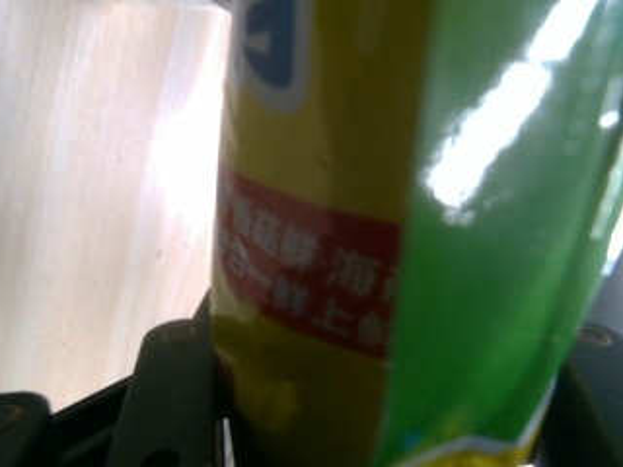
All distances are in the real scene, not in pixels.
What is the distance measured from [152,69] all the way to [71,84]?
4.6 cm

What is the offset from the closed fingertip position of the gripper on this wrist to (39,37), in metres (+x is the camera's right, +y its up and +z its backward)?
(-0.106, 0.077, -0.037)

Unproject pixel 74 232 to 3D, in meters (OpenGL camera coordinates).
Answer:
(-0.102, 0.000, -0.182)

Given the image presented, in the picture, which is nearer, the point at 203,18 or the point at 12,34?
the point at 12,34

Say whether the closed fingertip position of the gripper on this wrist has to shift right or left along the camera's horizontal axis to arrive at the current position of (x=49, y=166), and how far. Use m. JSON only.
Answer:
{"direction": "left", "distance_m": 0.112}

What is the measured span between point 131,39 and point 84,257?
99mm

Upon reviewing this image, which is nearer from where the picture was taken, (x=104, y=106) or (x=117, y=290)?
(x=104, y=106)

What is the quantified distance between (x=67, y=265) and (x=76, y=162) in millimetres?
45

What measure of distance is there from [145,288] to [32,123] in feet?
0.351

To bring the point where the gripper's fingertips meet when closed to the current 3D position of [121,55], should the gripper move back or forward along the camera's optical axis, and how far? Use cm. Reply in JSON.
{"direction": "forward", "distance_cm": 7.1}

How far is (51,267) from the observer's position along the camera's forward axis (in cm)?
17.6

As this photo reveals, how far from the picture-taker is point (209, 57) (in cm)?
24.0

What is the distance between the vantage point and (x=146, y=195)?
21.9 cm

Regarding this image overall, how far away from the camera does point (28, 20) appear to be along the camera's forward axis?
144 millimetres

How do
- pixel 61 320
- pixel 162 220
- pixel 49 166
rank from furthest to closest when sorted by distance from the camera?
1. pixel 162 220
2. pixel 61 320
3. pixel 49 166

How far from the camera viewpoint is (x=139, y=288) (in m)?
0.229

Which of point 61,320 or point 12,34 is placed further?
point 61,320

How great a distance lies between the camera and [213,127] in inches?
10.12

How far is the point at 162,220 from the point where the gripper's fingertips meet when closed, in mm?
154

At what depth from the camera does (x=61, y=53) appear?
158 mm

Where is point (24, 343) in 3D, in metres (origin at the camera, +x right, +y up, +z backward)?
(-0.117, -0.045, -0.173)

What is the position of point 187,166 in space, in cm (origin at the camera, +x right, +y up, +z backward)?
(-7.1, 3.9, -24.4)

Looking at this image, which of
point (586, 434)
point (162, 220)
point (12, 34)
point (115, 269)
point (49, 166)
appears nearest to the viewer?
point (586, 434)

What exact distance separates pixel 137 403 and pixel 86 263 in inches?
5.94

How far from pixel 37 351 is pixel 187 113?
0.448 feet

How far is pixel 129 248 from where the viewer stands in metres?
0.216

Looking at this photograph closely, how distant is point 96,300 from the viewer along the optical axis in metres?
0.203
